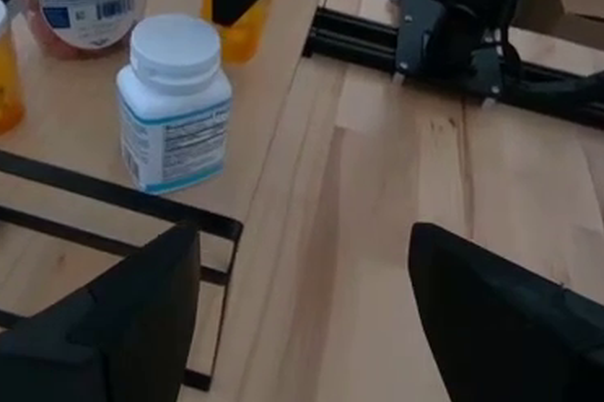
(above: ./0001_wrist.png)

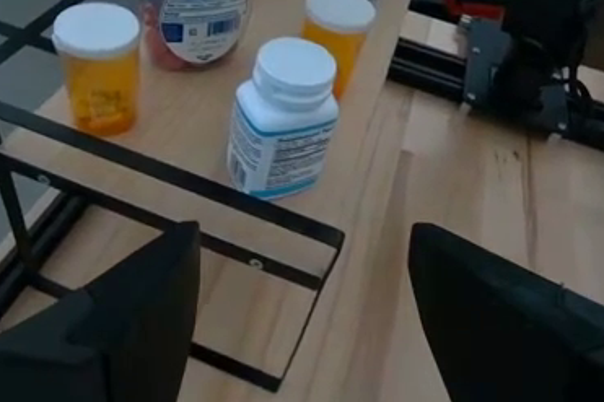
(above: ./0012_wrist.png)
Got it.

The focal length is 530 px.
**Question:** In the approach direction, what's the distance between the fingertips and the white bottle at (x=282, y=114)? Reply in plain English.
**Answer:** In the pointing direction, the distance still to close between the jaws and the white bottle at (x=282, y=114) is 0.152 m.

